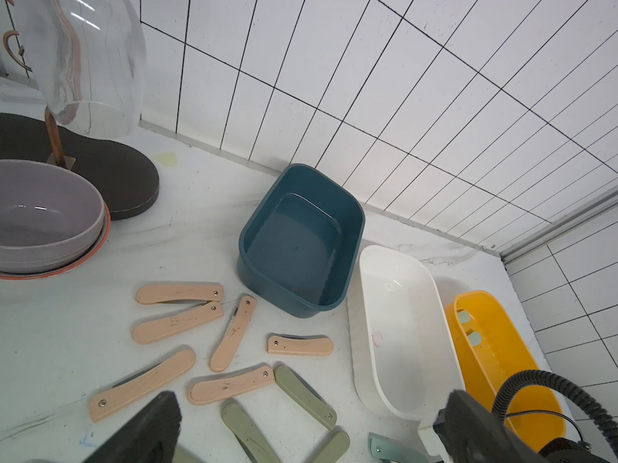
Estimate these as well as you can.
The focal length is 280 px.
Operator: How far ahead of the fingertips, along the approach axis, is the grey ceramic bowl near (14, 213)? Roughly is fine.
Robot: 0.20 m
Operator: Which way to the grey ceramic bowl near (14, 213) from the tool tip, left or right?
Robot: left
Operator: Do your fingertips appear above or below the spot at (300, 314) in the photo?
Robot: below
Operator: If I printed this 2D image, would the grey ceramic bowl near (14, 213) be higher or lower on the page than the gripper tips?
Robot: higher
